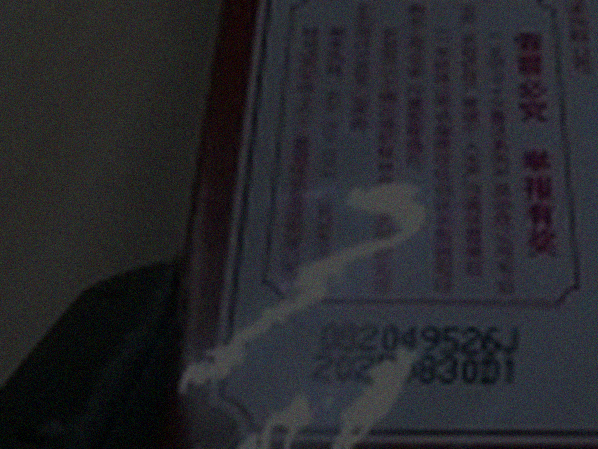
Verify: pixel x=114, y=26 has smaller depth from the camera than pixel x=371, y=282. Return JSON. {"estimate": false}
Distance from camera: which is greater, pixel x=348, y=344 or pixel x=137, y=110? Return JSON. {"estimate": "pixel x=137, y=110"}
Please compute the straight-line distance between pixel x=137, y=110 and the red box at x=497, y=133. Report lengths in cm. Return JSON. {"estimate_cm": 7}
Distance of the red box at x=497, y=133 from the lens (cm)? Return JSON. {"estimate_cm": 9}
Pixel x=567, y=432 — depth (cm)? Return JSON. {"estimate_cm": 7}
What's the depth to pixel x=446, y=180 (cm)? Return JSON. {"estimate_cm": 9}
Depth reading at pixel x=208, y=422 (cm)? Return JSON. {"estimate_cm": 8}
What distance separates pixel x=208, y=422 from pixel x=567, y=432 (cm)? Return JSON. {"estimate_cm": 3}
